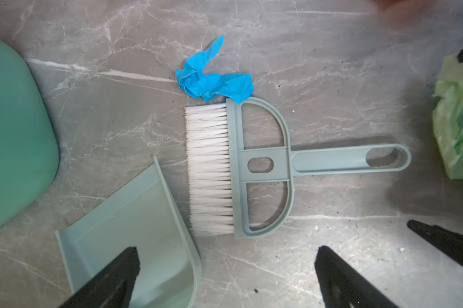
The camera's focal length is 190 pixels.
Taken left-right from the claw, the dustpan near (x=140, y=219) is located 8.1 centimeters left.
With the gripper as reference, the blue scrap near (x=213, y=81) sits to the left.
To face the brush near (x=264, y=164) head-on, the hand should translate 3.3 centimeters right and 0.9 centimeters up.
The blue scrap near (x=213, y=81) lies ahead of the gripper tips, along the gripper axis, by 11.2 centimeters.
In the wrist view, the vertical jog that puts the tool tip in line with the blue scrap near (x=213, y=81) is 6.5 centimeters up.
